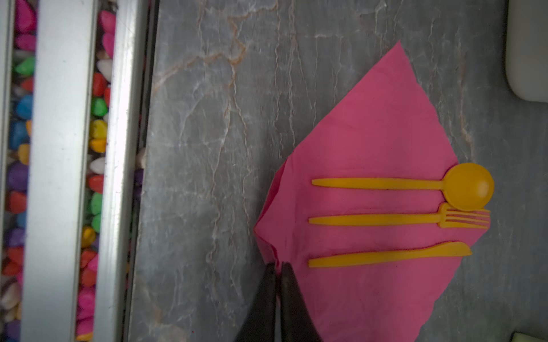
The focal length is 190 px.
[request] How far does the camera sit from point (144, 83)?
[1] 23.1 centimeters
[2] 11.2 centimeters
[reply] 2
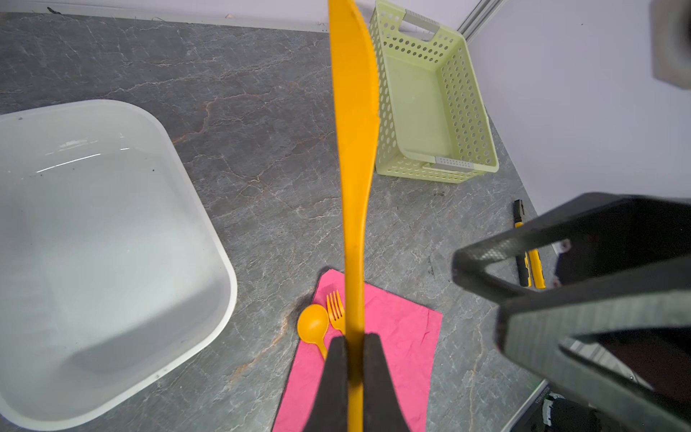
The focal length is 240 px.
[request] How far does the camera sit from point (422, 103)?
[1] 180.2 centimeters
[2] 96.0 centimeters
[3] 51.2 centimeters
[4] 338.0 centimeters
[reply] 3
